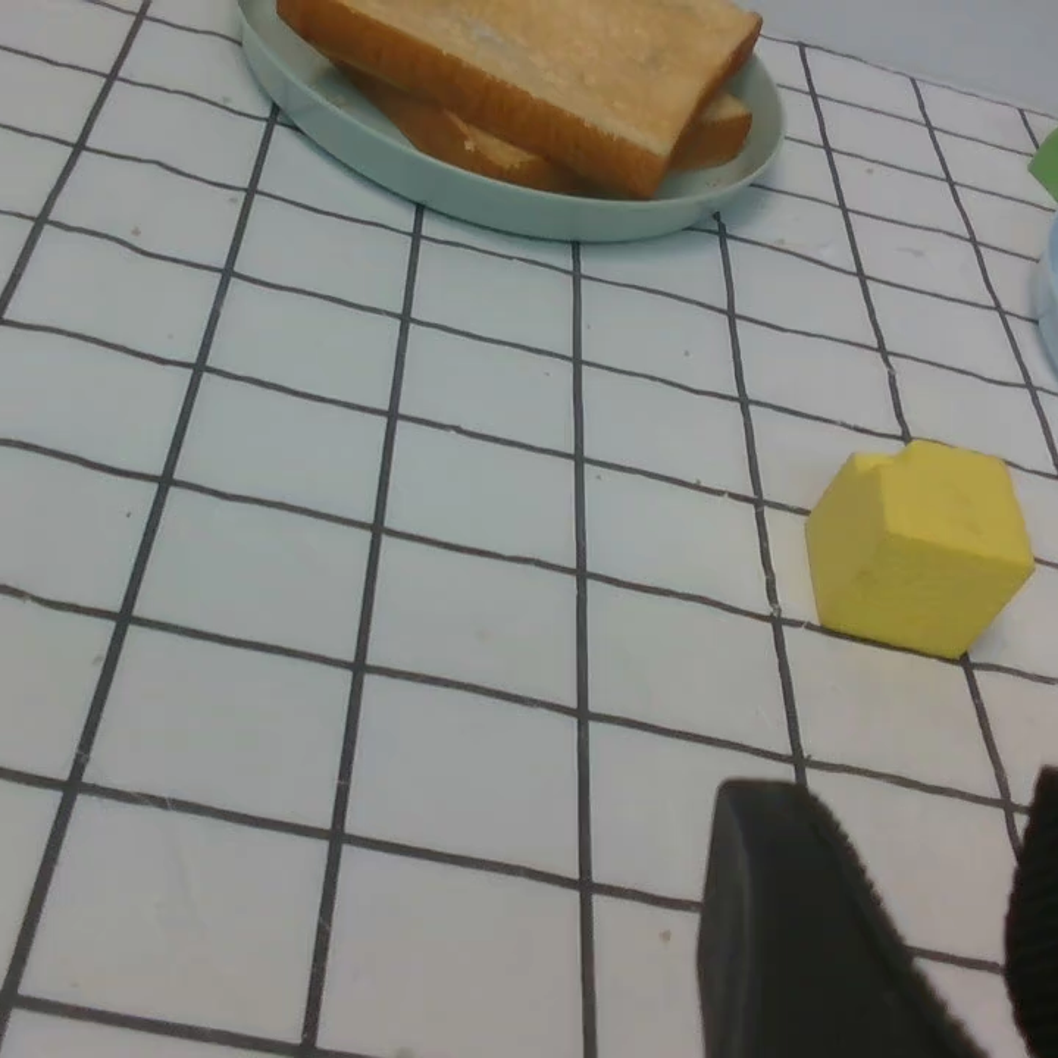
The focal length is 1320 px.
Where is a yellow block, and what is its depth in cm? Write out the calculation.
Pixel: (914, 545)
Opposite edges: (808, 518), (1032, 573)
Apparent size = sqrt((1032 - 808)**2 + (573 - 518)**2) = 231 px
True size ~ 5.1 cm
Depth = focal length * true size / apparent size = 1320 * 5.1 / 231 = 29.1 cm
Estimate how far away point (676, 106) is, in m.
0.386
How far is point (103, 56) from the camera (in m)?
0.396
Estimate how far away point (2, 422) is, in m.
0.283
